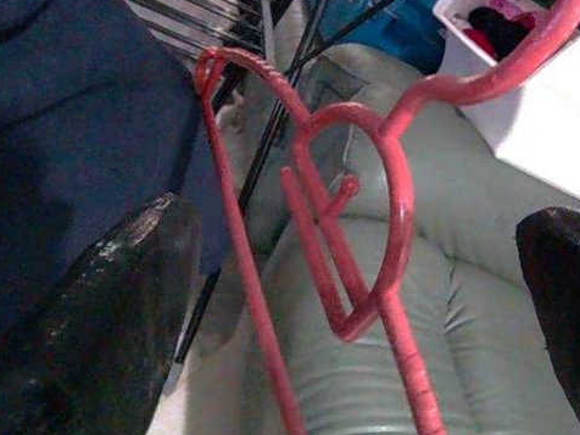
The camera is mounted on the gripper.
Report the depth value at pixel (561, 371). 8.4 centimetres
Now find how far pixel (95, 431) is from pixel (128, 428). 1.0 centimetres
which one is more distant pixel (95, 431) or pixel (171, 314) pixel (171, 314)
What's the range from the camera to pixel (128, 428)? 7.6 centimetres
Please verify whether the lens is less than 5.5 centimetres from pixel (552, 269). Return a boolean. false
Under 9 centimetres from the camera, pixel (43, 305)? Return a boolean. true
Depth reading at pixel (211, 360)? 92.2 centimetres
